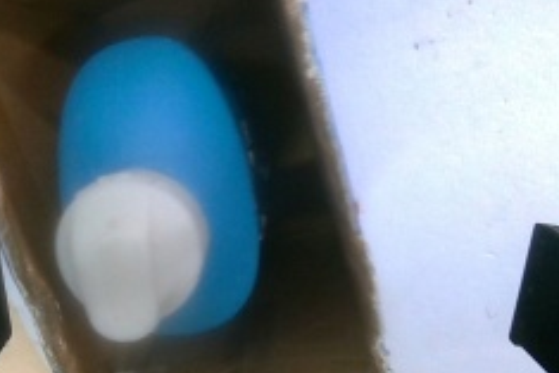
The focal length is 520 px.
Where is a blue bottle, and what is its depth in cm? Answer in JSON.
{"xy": [160, 222], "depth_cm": 10.5}
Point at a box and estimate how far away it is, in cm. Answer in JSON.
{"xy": [8, 5], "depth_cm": 18.3}
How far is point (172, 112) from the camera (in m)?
0.126
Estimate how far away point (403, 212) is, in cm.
29.1
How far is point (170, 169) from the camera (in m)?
0.122
